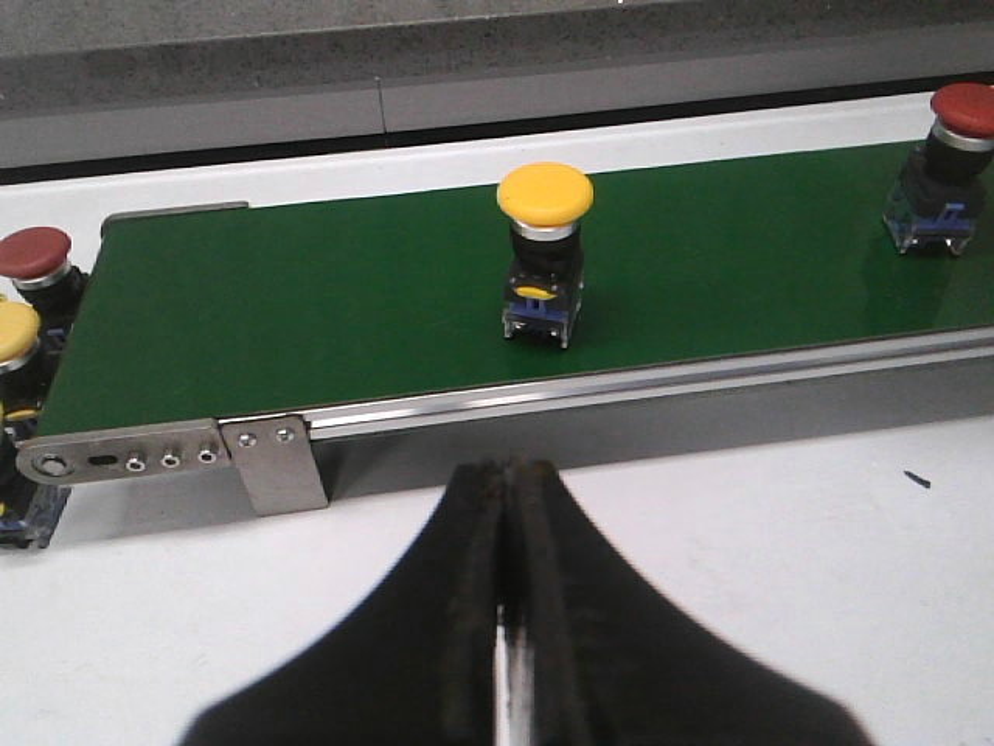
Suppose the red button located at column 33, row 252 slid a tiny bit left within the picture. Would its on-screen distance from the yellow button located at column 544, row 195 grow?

yes

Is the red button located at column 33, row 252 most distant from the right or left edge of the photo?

right

